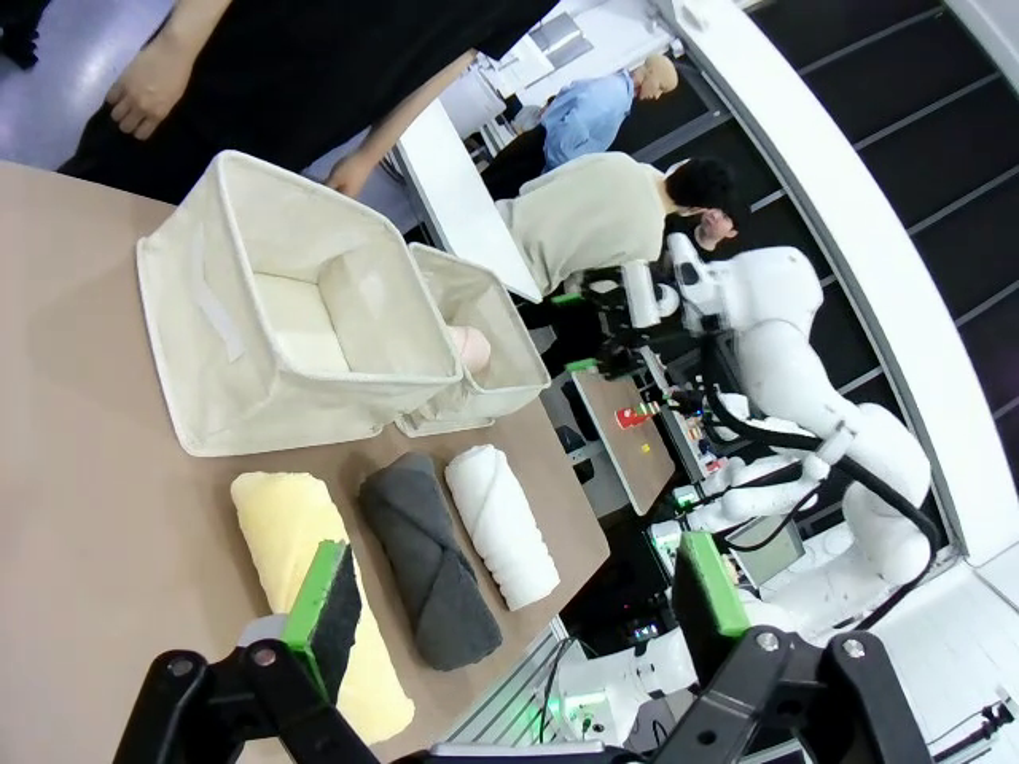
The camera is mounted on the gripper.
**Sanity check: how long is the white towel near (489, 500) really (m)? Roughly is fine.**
About 0.21 meters.

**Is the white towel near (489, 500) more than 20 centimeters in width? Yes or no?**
No.

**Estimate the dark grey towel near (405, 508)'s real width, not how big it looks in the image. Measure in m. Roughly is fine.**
About 0.07 meters.

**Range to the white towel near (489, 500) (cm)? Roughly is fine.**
About 69 centimeters.

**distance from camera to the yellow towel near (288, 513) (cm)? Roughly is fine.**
About 40 centimeters.

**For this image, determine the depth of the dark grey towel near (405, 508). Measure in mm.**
About 531 millimeters.

